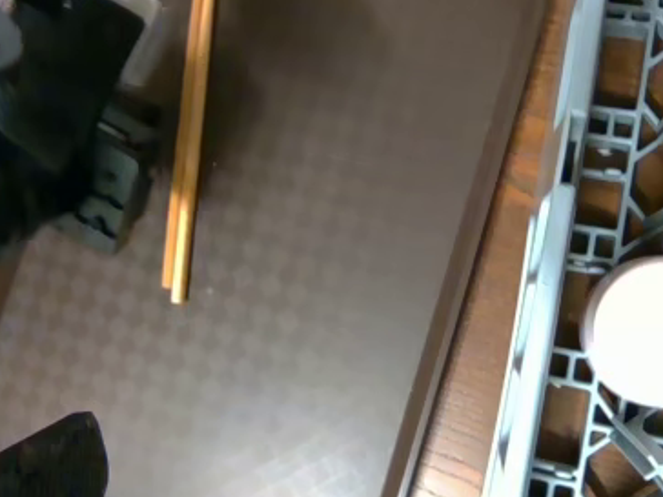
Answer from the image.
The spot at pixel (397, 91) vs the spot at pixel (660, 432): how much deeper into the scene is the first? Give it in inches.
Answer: 2.6 inches
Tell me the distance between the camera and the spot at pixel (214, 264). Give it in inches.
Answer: 14.9 inches
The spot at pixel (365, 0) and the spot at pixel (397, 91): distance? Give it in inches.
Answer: 2.5 inches
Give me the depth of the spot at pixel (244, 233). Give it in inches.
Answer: 14.8 inches
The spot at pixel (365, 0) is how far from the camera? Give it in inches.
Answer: 14.4 inches
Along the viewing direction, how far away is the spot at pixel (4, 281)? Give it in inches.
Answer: 16.5 inches
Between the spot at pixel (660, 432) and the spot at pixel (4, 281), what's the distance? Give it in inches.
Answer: 16.2 inches
